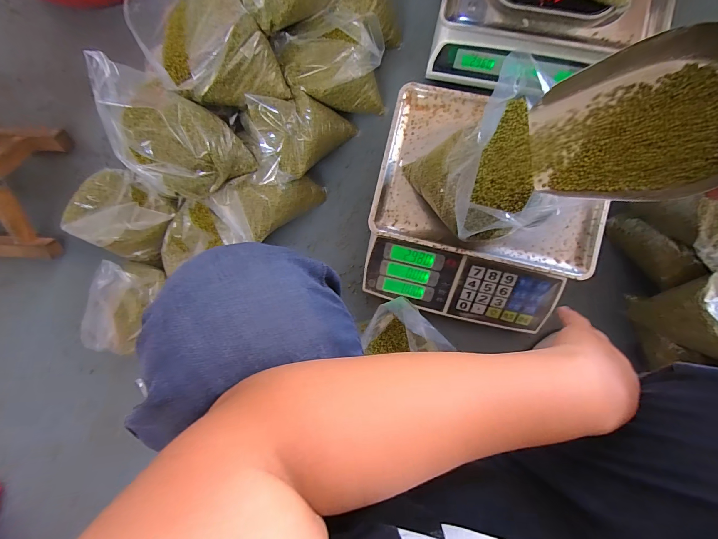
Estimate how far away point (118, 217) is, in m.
0.553
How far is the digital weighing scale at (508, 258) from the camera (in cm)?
53.4
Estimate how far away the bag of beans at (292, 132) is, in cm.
56.7
